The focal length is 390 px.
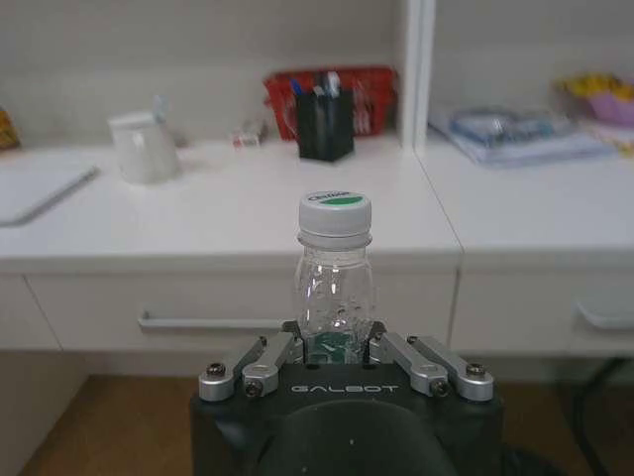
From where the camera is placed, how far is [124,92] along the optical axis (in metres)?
0.848

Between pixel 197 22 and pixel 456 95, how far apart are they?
0.542 meters

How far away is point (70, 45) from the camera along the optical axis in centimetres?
80.8

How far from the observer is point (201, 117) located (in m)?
0.854

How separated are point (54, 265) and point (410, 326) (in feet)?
1.335

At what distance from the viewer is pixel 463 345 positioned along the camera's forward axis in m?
0.443

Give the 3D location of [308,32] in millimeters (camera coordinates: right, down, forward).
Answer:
(-6, -410, 758)

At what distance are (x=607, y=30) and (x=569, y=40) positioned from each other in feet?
0.208

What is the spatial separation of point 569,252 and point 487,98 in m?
0.520

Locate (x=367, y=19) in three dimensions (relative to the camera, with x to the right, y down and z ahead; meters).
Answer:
(0.106, -0.426, 0.740)

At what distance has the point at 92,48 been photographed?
31.79 inches

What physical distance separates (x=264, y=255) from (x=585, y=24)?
754 millimetres

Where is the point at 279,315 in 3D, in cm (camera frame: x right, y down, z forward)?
(-3.7, 8.7, 44.7)

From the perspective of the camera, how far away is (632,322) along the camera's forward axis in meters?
0.396

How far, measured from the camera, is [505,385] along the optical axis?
3.690 feet

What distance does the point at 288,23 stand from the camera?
75.4 cm

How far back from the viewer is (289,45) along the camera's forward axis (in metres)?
0.772

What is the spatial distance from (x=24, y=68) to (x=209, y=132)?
42.4 cm
